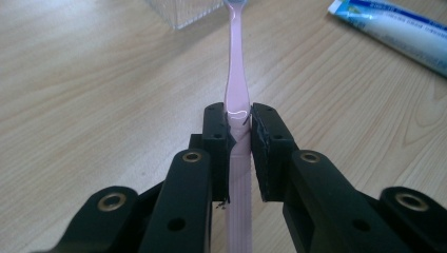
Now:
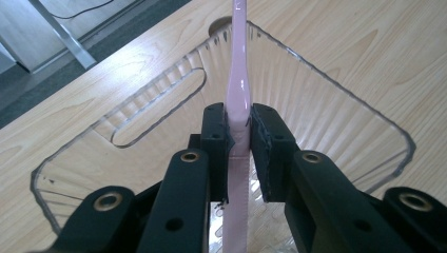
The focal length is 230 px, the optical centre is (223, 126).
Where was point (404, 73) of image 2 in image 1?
out of view
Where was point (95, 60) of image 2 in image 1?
out of view
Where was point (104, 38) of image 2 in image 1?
out of view
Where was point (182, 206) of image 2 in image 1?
on the gripper
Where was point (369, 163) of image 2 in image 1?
out of view
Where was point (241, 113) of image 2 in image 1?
moved
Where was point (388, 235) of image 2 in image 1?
on the gripper
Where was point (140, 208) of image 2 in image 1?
on the gripper
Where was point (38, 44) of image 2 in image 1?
out of view
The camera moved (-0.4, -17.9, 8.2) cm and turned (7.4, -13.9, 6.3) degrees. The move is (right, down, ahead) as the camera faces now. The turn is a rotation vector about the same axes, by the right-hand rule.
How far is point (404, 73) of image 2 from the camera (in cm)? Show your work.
Same point in image 1: out of view, so can't triangulate
Depth ≈ 21.7 cm
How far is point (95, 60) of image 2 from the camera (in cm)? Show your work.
Same point in image 1: out of view, so can't triangulate
Depth ≈ 116.5 cm
